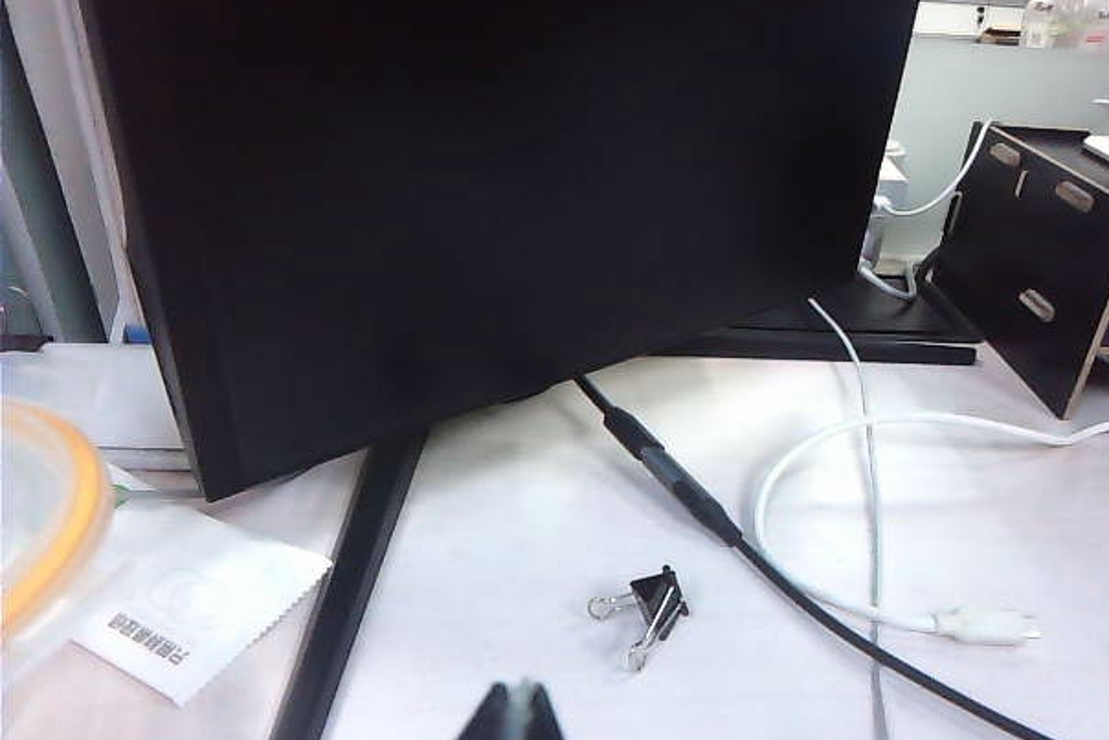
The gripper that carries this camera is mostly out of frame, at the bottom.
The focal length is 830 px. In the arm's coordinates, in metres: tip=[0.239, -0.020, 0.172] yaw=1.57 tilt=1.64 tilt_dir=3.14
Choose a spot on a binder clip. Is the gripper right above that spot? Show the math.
Binder clip: pixel (643, 608)
Going straight down, the gripper lands: below the picture
Error right in the picture: about 0.032 m
Error up in the picture: about 0.170 m
Picture right, in the arm's axes = (cos(yaw), sin(yaw)) = (cos(1.57), sin(1.57)) = (0.001, 1.000)
Picture up, in the arm's axes = (-sin(yaw), cos(yaw)) = (-1.000, 0.001)
Move = error right * picture right + error up * picture up = 0.032 * (0.001, 1.000) + 0.170 * (-1.000, 0.001) = (-0.170, 0.032) m
Target = tip + move = (0.239, -0.020) + (-0.170, 0.032) = (0.069, 0.012) m
Length of the move = sqrt((-0.170)^2 + 0.032^2) = 0.173 m
Lined up (within 0.02 m)? 0.173 >= 0.02, so no
